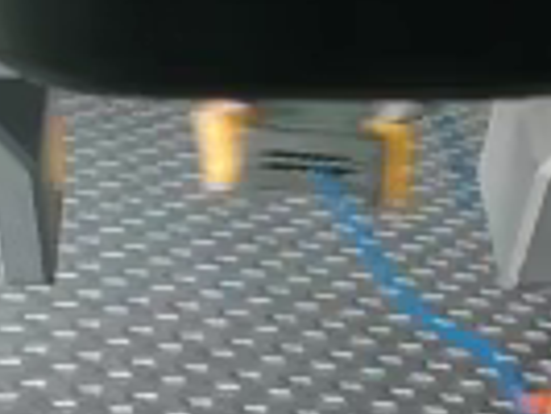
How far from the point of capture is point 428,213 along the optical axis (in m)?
0.62

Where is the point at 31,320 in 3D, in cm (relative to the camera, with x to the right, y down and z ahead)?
(-9.3, 4.3, 47.2)

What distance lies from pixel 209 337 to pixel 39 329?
6.6cm

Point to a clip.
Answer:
(548, 407)

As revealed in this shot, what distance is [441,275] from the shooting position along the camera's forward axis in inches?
22.37

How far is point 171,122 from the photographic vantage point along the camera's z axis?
64.2cm

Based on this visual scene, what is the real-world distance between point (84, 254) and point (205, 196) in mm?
84

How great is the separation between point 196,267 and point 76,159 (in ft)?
0.32

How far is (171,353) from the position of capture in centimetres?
47.1

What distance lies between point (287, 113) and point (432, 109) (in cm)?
35.9

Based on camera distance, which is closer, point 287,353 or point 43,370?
point 43,370

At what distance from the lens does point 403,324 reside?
525 millimetres

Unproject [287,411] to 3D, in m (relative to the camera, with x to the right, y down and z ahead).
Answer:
(0.004, 0.074, 0.457)

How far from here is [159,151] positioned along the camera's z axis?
0.61m

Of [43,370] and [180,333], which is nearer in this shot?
[43,370]

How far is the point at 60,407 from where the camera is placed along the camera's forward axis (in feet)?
1.42

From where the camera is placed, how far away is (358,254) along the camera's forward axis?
1.866 ft
